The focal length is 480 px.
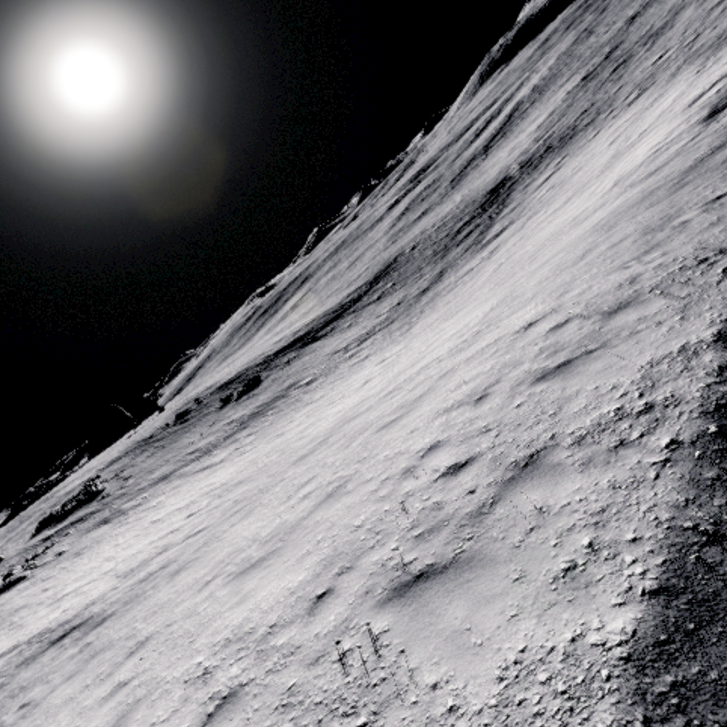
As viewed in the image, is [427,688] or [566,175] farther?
[566,175]

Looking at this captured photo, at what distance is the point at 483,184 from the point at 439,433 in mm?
46689

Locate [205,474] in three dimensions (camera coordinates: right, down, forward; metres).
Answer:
(-8.09, 5.67, 24.57)

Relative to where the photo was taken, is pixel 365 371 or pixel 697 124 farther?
pixel 365 371

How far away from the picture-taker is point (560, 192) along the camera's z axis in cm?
2808

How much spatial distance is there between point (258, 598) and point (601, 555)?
4651 millimetres

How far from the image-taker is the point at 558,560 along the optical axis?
3.98 metres

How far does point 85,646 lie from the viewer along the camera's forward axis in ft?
33.2

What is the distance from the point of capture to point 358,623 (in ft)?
15.5

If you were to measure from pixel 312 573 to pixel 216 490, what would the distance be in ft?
44.8

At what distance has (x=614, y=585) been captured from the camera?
3.46 m

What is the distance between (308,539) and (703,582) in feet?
17.4

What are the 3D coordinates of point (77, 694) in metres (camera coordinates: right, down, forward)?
(-4.71, 5.44, 7.81)

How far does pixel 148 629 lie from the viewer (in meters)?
8.45

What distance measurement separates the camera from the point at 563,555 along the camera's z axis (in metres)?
4.00

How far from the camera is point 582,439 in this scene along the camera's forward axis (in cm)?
536

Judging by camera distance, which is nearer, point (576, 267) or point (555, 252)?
point (576, 267)

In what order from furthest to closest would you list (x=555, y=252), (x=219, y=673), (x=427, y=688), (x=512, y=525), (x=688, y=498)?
(x=555, y=252), (x=219, y=673), (x=512, y=525), (x=688, y=498), (x=427, y=688)

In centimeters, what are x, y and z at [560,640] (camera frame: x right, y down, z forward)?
(136, 191, 332)

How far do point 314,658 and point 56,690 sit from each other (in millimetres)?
7378

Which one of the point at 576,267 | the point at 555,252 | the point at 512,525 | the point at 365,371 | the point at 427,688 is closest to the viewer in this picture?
the point at 427,688

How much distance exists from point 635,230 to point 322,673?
1180 centimetres

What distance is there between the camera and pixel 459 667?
3.59m
